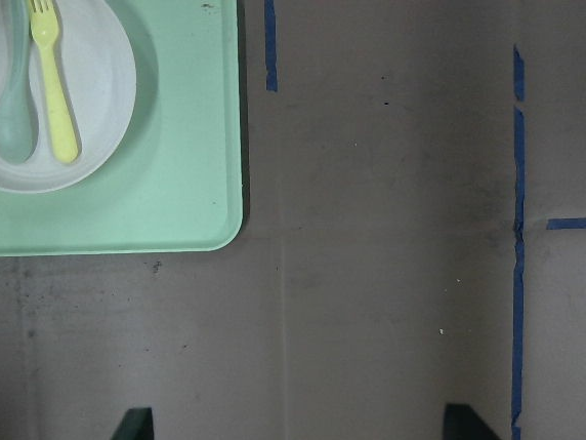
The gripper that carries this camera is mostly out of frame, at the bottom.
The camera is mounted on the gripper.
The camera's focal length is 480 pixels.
Operator: How far laterally do the gripper fingers have to travel to be aligned with the fork seen at [45, 28]?
Robot: 211mm left
Operator: What is the depth gap between the gripper fingertips and the fork seen at [45, 28], along the approach direction only?
Robot: ~296mm
